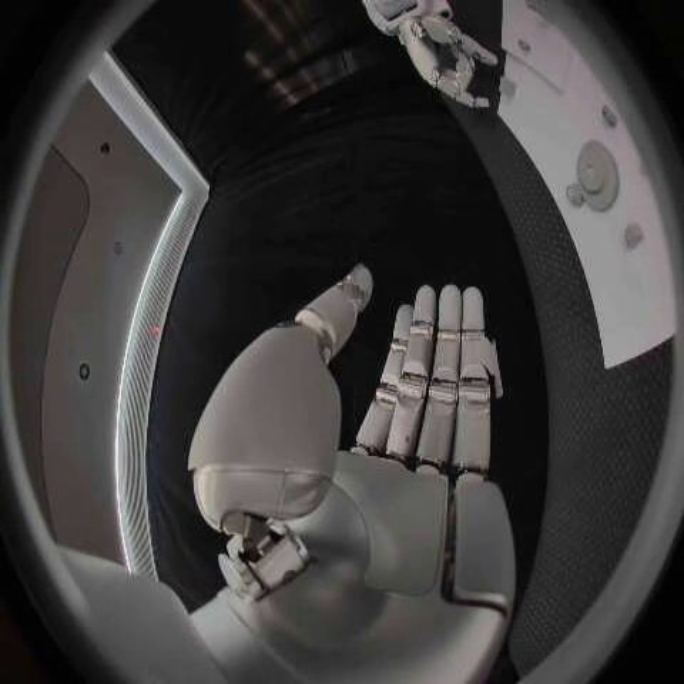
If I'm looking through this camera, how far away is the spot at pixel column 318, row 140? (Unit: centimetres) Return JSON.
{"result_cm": 85.0}

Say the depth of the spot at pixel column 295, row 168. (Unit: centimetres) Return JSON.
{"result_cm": 84.4}

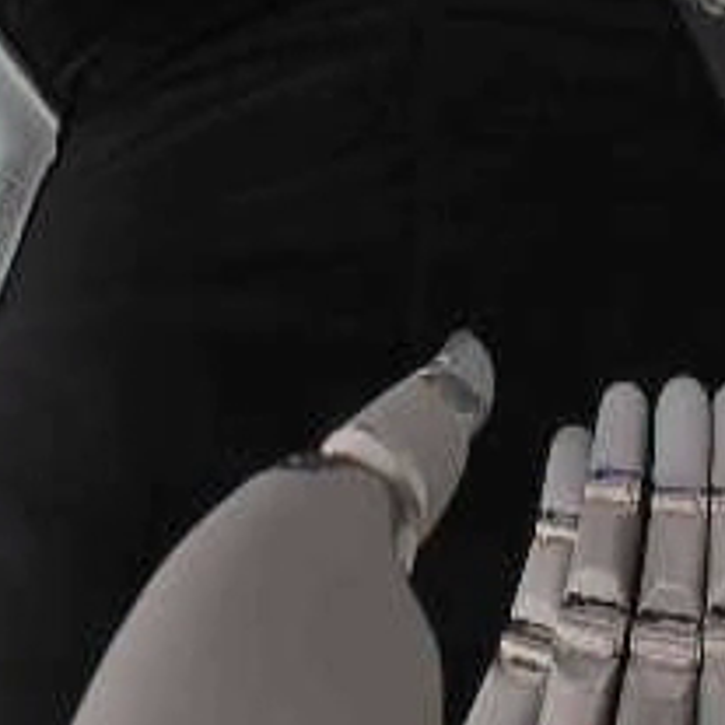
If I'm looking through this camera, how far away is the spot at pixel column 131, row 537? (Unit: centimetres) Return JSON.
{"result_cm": 71.2}

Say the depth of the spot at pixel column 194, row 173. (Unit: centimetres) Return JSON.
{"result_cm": 100.9}

